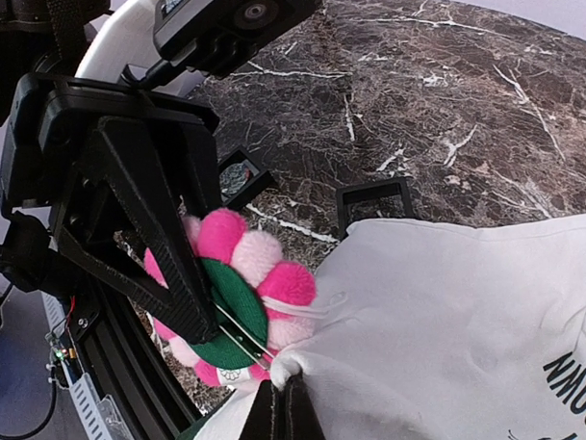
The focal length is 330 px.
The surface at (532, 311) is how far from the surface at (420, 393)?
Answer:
12 centimeters
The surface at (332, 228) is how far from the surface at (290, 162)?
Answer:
11 centimeters
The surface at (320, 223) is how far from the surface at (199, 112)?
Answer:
19 centimeters
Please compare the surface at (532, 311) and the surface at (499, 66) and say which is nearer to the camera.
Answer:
The surface at (532, 311)
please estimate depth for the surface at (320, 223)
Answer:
33 centimeters
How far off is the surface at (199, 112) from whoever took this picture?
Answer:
16 centimeters
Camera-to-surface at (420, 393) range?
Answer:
17 centimeters
